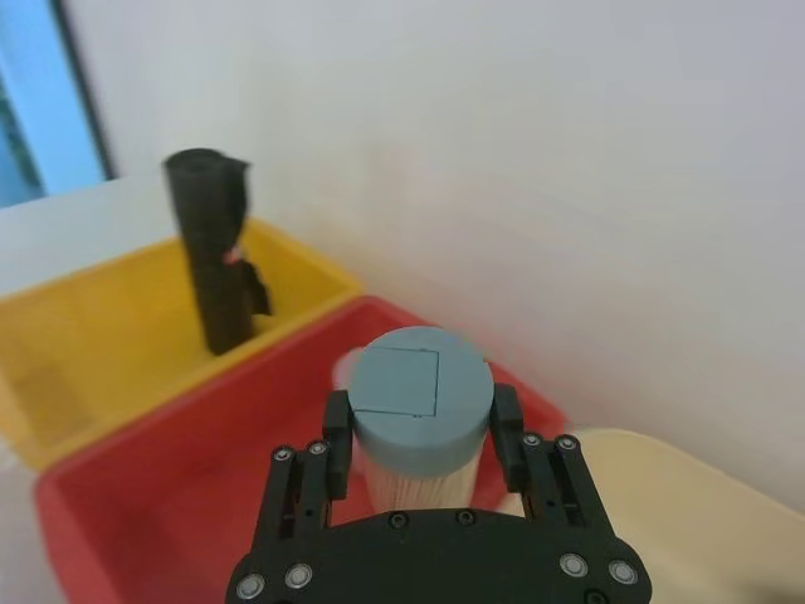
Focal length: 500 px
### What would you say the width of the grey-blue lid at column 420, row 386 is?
~4.7 centimeters

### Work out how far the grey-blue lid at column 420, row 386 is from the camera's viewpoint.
~16.5 centimeters

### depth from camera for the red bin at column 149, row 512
~29.8 centimeters

